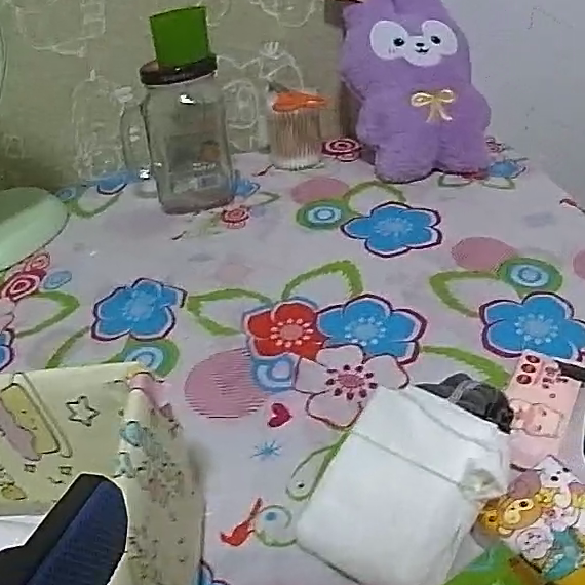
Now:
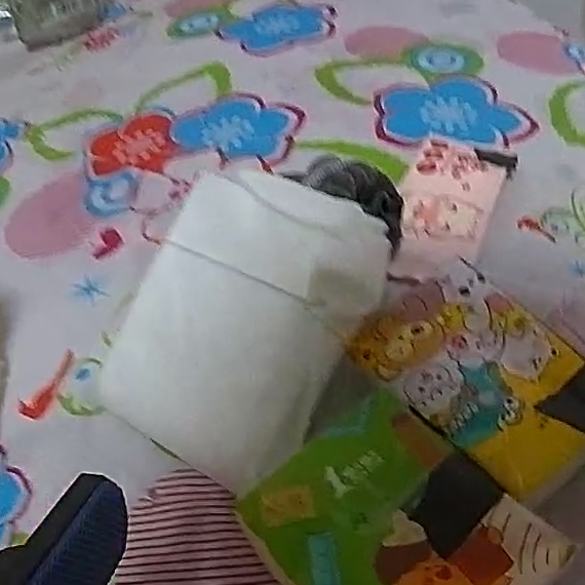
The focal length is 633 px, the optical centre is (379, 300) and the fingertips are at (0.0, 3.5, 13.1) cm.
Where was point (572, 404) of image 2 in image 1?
out of view
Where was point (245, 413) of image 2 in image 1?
[413, 554]
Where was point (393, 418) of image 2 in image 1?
[510, 561]
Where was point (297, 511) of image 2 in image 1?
out of view
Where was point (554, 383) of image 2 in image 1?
out of view
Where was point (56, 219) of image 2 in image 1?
[229, 387]
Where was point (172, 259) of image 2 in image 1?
[358, 446]
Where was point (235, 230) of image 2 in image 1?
[409, 433]
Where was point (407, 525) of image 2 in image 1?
out of view
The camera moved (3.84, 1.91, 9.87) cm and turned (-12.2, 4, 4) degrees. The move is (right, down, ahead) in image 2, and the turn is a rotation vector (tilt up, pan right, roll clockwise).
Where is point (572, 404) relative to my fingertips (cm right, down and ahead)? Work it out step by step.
Same point in image 1: out of view, so can't triangulate
Depth ≈ 16.7 cm
Right of the camera ≈ 5.3 cm
Down from the camera ≈ 2.9 cm
Offset = (right, down, depth) - fingertips = (5.3, 2.9, 16.7) - (0.0, 3.5, 13.1) = (5.3, -0.6, 3.6) cm
Between the fingers? no
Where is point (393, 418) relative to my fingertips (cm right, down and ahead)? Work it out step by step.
Same point in image 1: (510, 561)
Lens distortion: too large to triangulate
Depth ≈ 16.6 cm
Right of the camera = (x - centre x) * depth / focal length = (393 - 379) * 16.6 / 633 = 0.4 cm
Down from the camera = (y - centre y) * depth / focal length = (418 - 300) * 16.6 / 633 = 3.1 cm
Offset = (right, down, depth) - fingertips = (0.4, 3.1, 16.6) - (0.0, 3.5, 13.1) = (0.4, -0.4, 3.5) cm
Between the fingers? no
